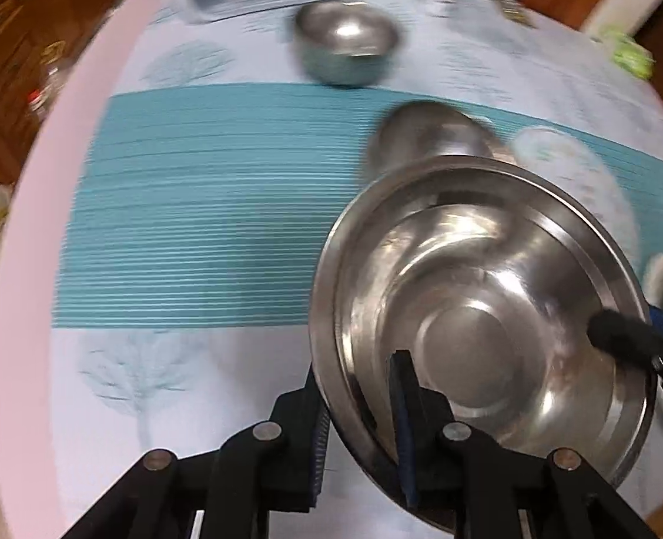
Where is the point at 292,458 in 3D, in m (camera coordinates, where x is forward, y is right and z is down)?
(0.072, -0.009, 0.041)

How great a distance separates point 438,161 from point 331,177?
0.565 feet

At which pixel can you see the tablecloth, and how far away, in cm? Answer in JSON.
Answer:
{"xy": [136, 391], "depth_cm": 21.7}

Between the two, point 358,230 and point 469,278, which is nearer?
point 358,230

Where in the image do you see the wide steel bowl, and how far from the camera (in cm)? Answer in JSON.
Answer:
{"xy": [482, 308], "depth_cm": 15.8}

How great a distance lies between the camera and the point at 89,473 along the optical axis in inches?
7.38

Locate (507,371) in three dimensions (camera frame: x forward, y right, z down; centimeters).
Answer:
(14.9, 8.1, 4.8)

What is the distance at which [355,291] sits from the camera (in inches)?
5.17

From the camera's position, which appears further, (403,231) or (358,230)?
(403,231)

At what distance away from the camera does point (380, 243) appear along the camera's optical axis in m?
0.140

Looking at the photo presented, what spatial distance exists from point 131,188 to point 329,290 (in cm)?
24.7

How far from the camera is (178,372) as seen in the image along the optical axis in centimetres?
22.8

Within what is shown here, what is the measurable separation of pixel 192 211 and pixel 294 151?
4.03 inches

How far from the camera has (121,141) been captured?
285 mm

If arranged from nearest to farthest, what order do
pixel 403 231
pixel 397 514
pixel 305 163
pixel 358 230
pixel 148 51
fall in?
pixel 358 230 → pixel 403 231 → pixel 397 514 → pixel 305 163 → pixel 148 51

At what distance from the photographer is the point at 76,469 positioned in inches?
7.33

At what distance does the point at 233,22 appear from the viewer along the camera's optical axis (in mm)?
365

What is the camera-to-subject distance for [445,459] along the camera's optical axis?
0.223 ft

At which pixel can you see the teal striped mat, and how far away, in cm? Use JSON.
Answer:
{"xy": [217, 203], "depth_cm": 27.6}

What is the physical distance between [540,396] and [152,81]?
428mm
